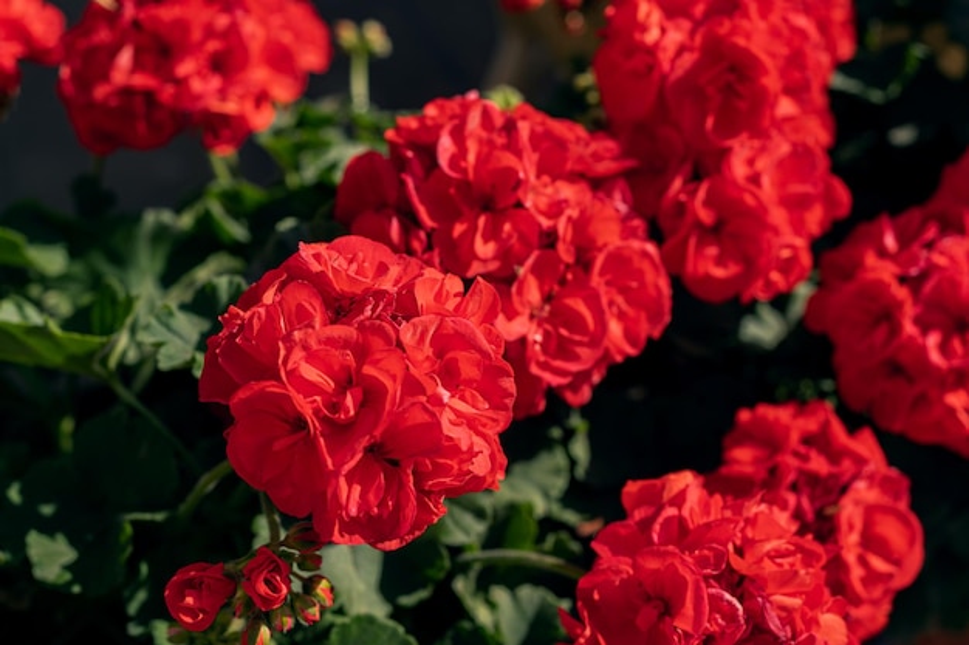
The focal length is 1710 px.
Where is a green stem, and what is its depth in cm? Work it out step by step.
Location: (522, 560)
Opposite edges: (458, 556), (584, 569)
Span in pixels = sqrt((584 - 458)^2 + (569 - 556)^2) = 127 px
Physical span: about 4.4 cm
Depth = focal length * physical span / span in pixels = 1710 * 4.4 / 127 = 59.2 cm
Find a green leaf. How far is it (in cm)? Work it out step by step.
Location: (124, 463)
Opposite edges: (82, 424), (169, 501)
Span in pixels = sqrt((169 - 82)^2 + (501 - 424)^2) = 116 px
Physical span: about 4.2 cm
Depth = focal length * physical span / span in pixels = 1710 * 4.2 / 116 = 61.9 cm
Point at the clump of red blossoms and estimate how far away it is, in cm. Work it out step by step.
Location: (520, 232)
Opposite edges: (397, 121), (644, 344)
Span in pixels = sqrt((644 - 397)^2 + (344 - 121)^2) = 333 px
Physical span: about 11.2 cm
Depth = focal length * physical span / span in pixels = 1710 * 11.2 / 333 = 57.5 cm
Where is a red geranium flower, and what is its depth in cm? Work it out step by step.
Location: (361, 390)
Opposite edges: (237, 303), (497, 483)
Span in pixels = sqrt((497 - 237)^2 + (483 - 303)^2) = 316 px
Physical span: about 8.8 cm
Depth = focal length * physical span / span in pixels = 1710 * 8.8 / 316 = 47.6 cm
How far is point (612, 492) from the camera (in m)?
0.681
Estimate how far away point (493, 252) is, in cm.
56.3
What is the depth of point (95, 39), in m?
0.672
